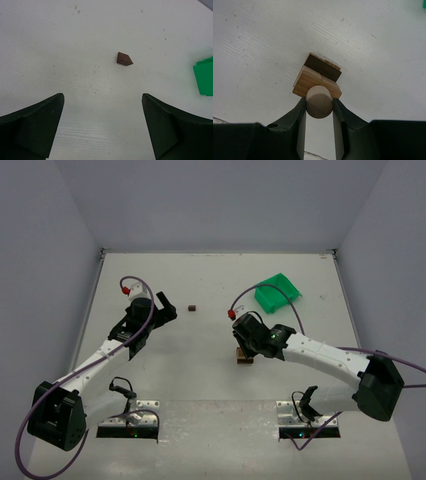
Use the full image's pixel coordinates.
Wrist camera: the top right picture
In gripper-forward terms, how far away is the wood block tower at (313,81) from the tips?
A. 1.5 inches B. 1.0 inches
B
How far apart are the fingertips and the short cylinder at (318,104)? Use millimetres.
13 millimetres.
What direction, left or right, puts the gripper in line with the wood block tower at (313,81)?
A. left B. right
A
